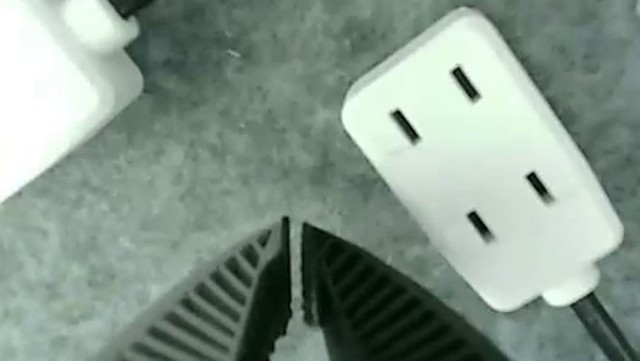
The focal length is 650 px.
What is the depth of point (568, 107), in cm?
12.8
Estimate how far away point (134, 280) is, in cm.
14.0
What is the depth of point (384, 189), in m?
0.13
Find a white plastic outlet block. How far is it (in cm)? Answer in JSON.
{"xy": [483, 162], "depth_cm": 10.9}
